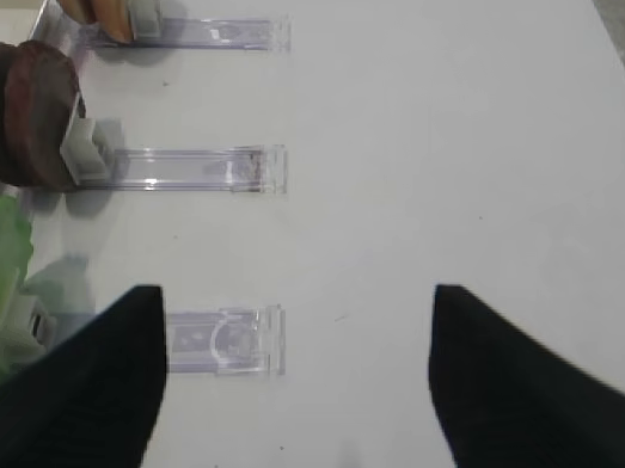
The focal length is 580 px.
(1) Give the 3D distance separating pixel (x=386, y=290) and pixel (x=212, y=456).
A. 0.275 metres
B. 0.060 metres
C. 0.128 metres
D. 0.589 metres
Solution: C.
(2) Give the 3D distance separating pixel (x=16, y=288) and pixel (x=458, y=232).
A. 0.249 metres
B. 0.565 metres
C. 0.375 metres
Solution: A.
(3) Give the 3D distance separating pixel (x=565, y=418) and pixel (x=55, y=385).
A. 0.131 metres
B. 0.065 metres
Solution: B.
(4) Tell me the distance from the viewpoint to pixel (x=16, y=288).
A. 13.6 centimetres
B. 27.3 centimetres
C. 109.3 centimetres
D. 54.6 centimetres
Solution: B.
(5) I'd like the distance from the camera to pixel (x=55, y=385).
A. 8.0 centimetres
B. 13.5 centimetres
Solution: A.
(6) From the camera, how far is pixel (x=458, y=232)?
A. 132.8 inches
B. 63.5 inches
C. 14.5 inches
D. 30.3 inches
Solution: C.
